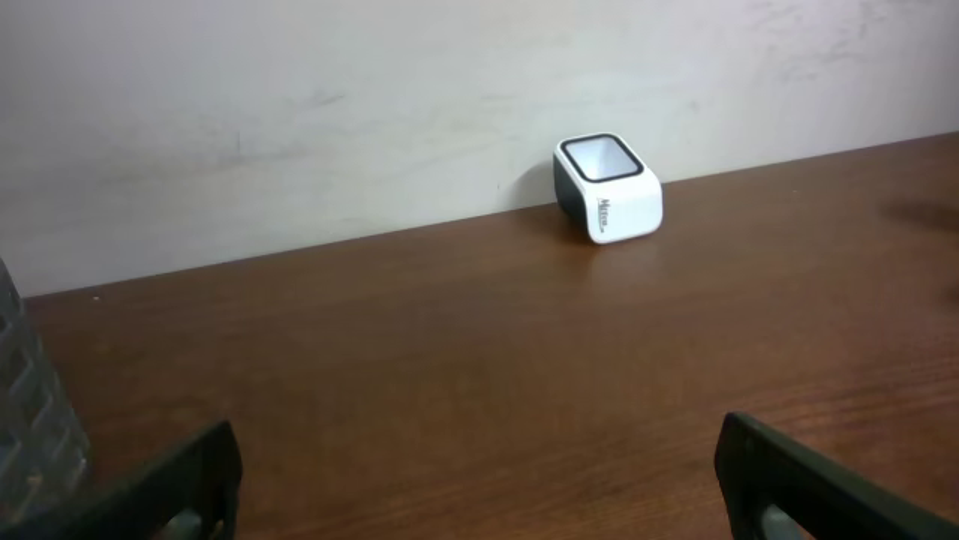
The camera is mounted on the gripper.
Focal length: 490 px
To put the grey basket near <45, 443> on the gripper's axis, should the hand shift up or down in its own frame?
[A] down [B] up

A

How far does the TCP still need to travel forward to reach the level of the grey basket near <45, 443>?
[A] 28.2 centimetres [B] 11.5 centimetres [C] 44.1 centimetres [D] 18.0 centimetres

B

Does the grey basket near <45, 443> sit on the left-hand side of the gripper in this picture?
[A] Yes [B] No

A

